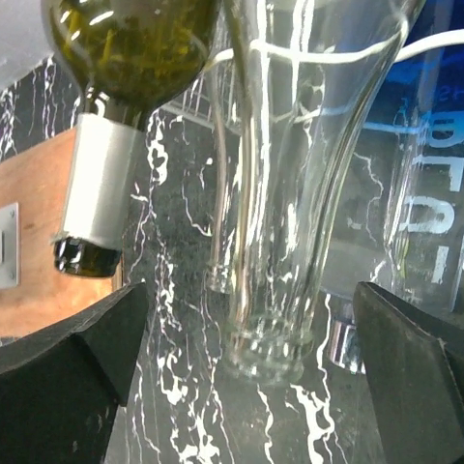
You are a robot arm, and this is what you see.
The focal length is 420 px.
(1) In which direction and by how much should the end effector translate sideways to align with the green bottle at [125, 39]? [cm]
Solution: Left 4.9 centimeters.
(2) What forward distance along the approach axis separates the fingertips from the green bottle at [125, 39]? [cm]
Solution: Roughly 8.8 centimeters.
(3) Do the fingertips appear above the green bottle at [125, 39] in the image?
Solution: No.
